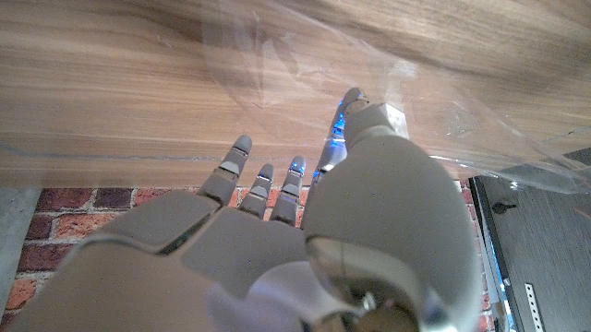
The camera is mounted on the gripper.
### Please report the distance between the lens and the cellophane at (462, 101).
About 10.7 inches

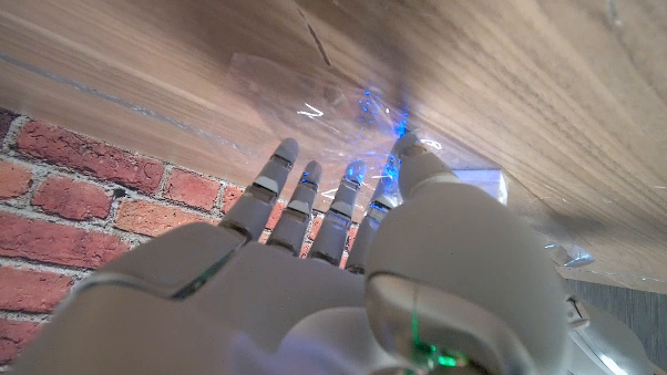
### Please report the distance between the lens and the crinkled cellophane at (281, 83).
About 5.5 inches

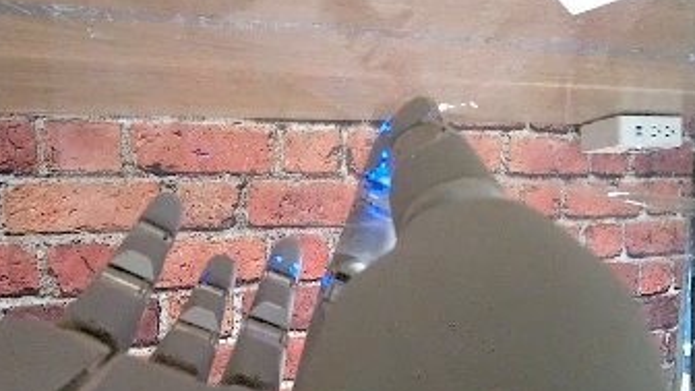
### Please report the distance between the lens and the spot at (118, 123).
About 22.0 inches

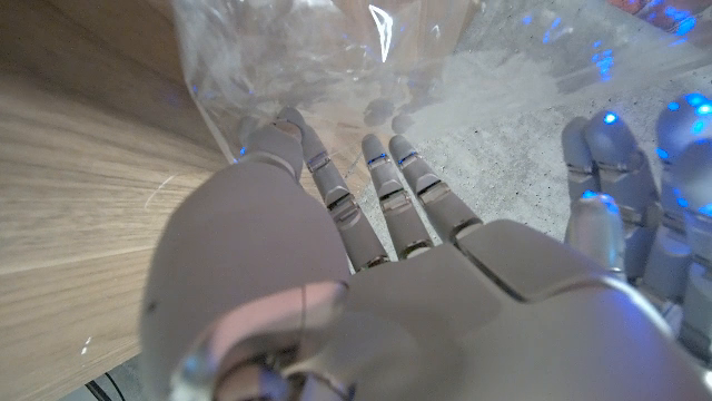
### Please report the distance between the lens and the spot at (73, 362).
About 5.7 inches

